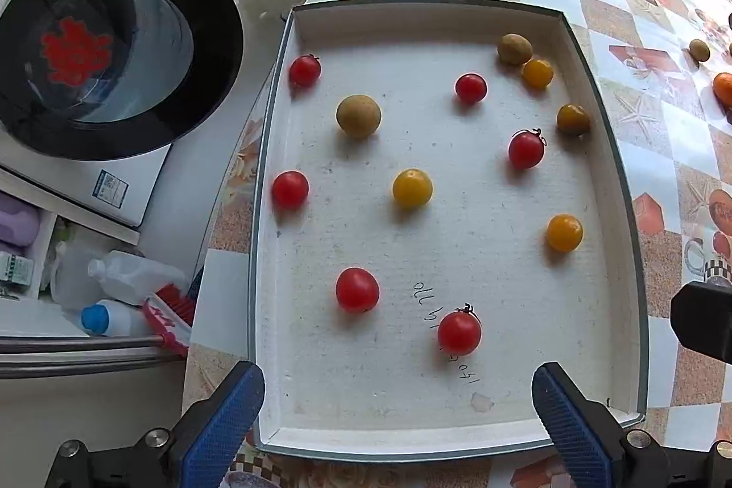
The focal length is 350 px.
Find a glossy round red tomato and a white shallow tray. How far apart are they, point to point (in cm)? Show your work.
Glossy round red tomato: pixel (358, 292), depth ≈ 17.5 cm
White shallow tray: pixel (367, 387), depth ≈ 18.4 cm
Difference in the image plane ≈ 5.3 cm
Depth difference = 18.4 - 17.5 = 0.9 cm
Straight-line distance = sqrt(difference in the image plane^2 + depth difference^2) = sqrt(5.3^2 + 0.9^2) = 5.4 cm
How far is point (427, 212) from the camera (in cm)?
20.0
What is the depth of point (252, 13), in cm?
88.9
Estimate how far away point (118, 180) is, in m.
0.632
